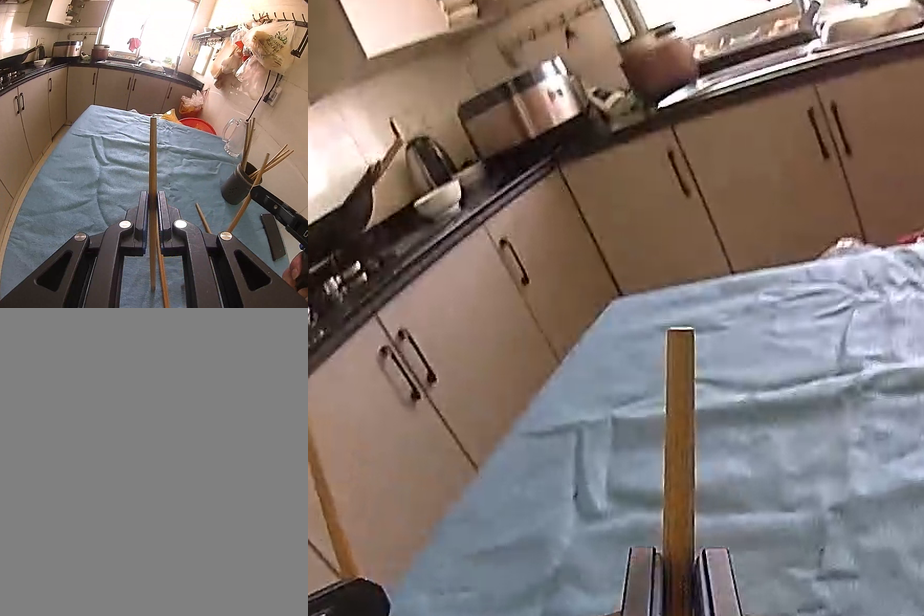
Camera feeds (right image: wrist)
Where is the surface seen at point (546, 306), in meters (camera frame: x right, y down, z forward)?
(-0.171, -0.005, 1.606)

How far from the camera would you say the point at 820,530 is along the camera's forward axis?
0.314 m

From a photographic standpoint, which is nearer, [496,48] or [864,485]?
[864,485]

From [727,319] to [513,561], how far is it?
287mm

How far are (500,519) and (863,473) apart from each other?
0.848ft

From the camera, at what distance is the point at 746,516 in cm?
34.7

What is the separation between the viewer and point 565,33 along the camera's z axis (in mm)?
2085

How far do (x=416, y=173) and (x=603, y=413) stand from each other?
161.2 cm

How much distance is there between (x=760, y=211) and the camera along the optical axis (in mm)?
1575

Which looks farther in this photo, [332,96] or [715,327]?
[332,96]

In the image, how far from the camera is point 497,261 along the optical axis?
148.2cm

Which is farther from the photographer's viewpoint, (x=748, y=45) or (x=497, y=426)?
(x=748, y=45)

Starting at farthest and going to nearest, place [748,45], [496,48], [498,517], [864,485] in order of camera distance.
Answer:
[496,48], [748,45], [498,517], [864,485]

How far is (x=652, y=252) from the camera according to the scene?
176.9cm

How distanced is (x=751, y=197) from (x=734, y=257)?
0.599 feet

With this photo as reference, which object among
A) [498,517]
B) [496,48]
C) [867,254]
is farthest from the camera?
[496,48]

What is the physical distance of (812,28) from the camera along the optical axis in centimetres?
160.9

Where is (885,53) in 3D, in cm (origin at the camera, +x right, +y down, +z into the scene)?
(57.2, -57.9, 125.0)

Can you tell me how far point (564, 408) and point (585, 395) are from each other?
0.070 feet

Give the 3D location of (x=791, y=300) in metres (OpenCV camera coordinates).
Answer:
(0.153, -0.009, 0.551)

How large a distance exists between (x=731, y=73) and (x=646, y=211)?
48.5 centimetres

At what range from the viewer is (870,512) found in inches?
12.18

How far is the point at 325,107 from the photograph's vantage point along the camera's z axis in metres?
1.756
